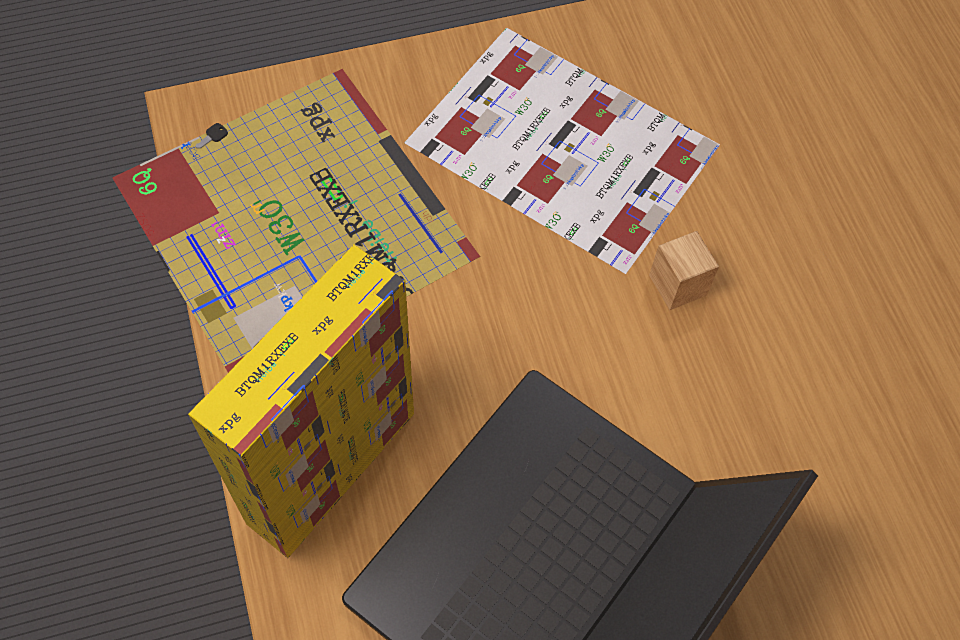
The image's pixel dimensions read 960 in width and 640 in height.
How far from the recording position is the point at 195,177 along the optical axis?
1.281 m

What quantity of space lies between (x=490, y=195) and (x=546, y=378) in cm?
23.6

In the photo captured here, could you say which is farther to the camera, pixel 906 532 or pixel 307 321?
pixel 906 532

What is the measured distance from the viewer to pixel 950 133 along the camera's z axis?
1336mm

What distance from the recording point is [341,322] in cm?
89.1

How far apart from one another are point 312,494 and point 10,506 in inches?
36.18

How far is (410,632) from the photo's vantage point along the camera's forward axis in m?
1.048

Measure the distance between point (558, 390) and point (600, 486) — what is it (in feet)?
0.356

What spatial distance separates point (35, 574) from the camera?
170.1 cm

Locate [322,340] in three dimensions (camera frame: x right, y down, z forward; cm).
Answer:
(-12.2, 1.6, 88.3)

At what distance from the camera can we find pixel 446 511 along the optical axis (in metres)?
1.101

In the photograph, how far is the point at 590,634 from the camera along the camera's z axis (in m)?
1.042

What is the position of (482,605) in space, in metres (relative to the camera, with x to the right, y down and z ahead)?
(0.002, 0.264, 1.060)

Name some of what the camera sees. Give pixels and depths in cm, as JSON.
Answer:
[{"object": "block", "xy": [683, 270], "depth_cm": 116.8}, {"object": "key", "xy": [213, 135], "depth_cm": 130.3}]

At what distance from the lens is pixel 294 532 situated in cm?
105.6

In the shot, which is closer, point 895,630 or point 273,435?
point 273,435

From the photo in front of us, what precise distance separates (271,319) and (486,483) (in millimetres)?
290

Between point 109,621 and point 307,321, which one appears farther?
point 109,621
